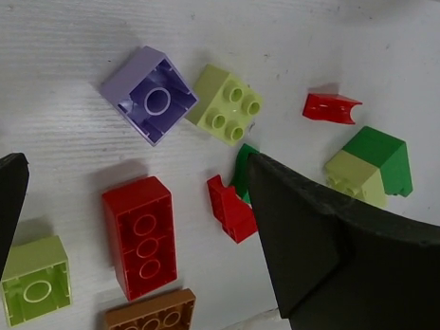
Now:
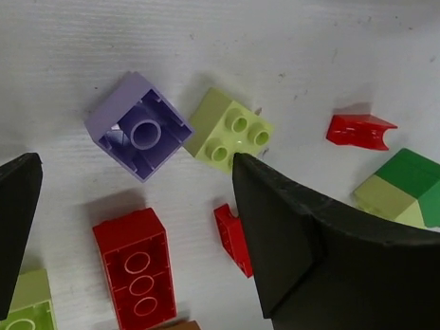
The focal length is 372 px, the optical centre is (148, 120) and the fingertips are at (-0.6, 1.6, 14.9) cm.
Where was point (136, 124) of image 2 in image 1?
[149, 91]
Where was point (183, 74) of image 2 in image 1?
[185, 51]
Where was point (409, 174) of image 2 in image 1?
[371, 147]
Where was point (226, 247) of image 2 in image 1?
[217, 215]
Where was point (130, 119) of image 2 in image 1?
[145, 86]
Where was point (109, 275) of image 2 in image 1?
[120, 237]
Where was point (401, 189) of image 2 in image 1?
[365, 160]
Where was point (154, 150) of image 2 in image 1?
[164, 116]
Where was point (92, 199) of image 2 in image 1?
[101, 168]
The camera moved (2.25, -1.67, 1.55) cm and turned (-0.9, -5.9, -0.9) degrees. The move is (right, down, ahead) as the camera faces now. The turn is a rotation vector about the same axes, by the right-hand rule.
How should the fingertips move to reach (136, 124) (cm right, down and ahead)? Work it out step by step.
In image 1: (149, 91)
Lens distortion: small
Without the rotation = (149, 91) rotated by (0.9, 5.9, 0.9) degrees = (188, 85)
Disparity in x = 188 - 136 = 52 px
Pixels from centre = 188 - 148 = 40 px
Depth = (focal length * move right - pixels from centre * move ahead) / disparity = (372 * 2.25 - 40 * 1.55) / 52 = (837 - 62) / 52 = 775 / 52 = 14.9 cm
Right of the camera = (x - centre x) * depth / focal length = (136 - 148) * 14.9 / 372 = -0.5 cm
Down from the camera = (y - centre y) * depth / focal length = (124 - 120) * 14.9 / 372 = 0.2 cm
Offset = (right, down, depth) - fingertips = (-0.5, 0.2, 14.9) - (-0.6, 1.6, 14.9) = (0.1, -1.4, 0.0) cm
Would closing now pinch that exact spot? maybe
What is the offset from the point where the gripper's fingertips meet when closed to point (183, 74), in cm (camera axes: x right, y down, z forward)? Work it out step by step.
In image 1: (185, 51)
Lens distortion: small
Without the rotation = (185, 51) rotated by (0.9, 5.9, 0.9) degrees = (226, 45)
Disparity in x = 226 - 183 = 43 px
Pixels from centre = 226 - 148 = 78 px
Depth = (focal length * move right - pixels from centre * move ahead) / disparity = (372 * 2.25 - 78 * 1.55) / 43 = (837 - 120.9) / 43 = 716.1 / 43 = 16.7 cm
Right of the camera = (x - centre x) * depth / focal length = (183 - 148) * 16.7 / 372 = 1.6 cm
Down from the camera = (y - centre y) * depth / focal length = (74 - 120) * 16.7 / 372 = -2.1 cm
Offset = (right, down, depth) - fingertips = (1.6, -2.1, 16.7) - (-0.6, 1.6, 14.9) = (2.2, -3.7, 1.8) cm
Would closing now pinch that exact spot? no
